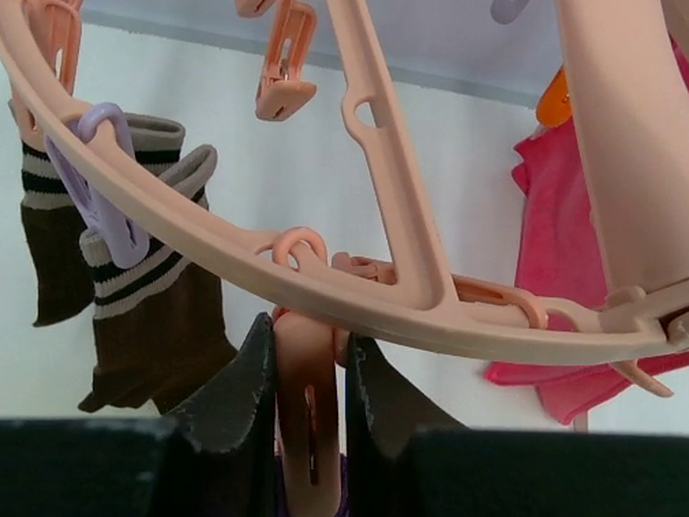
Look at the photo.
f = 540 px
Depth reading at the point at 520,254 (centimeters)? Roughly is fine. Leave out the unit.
53
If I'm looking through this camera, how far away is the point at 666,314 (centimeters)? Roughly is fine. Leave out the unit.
12
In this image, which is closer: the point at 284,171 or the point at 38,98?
point at 38,98
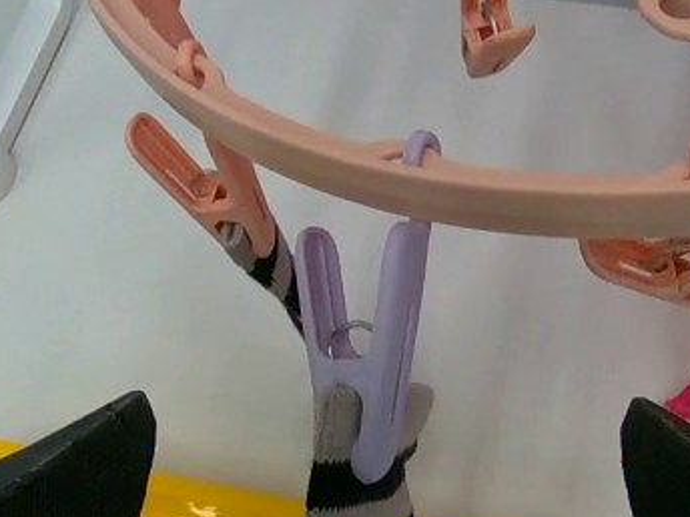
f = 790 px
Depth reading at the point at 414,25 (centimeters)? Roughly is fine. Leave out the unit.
64
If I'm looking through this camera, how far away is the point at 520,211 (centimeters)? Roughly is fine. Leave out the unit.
15
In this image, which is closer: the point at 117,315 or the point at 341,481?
point at 341,481
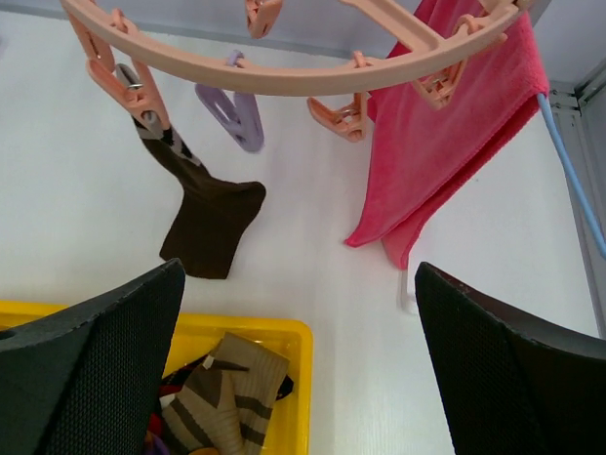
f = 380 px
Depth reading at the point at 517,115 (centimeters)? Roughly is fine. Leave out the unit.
22
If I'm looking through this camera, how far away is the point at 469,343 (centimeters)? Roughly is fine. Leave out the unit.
10
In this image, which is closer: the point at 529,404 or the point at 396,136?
point at 529,404
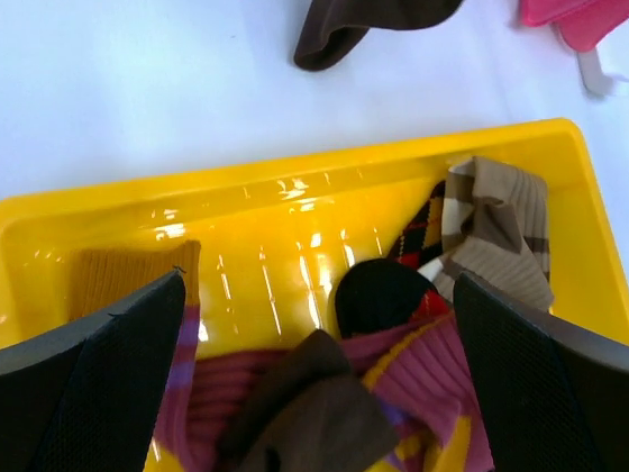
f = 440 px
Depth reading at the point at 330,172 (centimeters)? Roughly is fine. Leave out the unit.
24
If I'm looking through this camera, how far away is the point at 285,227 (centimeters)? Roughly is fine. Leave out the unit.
28
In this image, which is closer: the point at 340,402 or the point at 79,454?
point at 79,454
